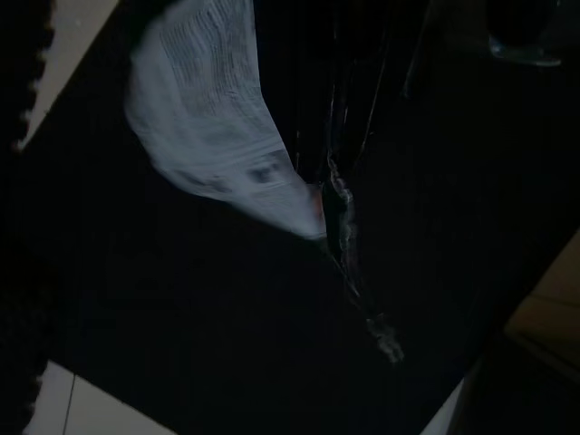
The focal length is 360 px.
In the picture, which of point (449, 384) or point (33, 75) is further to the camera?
point (449, 384)

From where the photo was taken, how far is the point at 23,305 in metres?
0.64

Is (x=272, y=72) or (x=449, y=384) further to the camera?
(x=449, y=384)

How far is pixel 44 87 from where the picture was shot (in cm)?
52.5

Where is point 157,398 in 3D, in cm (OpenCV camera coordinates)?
(-28.5, 37.0, 76.2)

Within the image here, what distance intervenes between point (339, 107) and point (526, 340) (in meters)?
0.90

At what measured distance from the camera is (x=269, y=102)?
79 mm

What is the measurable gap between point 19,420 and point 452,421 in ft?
2.97

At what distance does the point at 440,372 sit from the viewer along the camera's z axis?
2.584 feet

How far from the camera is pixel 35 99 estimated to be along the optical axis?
0.53m

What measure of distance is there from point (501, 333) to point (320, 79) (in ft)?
2.90

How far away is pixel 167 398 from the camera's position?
763 millimetres

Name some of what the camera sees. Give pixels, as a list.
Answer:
- white printed packet (214, 119)

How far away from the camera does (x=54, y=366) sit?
73.8cm

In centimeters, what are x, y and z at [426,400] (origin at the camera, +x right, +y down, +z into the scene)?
(29.8, 38.9, 79.4)

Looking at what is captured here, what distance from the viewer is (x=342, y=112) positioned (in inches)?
3.00

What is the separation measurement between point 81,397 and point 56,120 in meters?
0.56
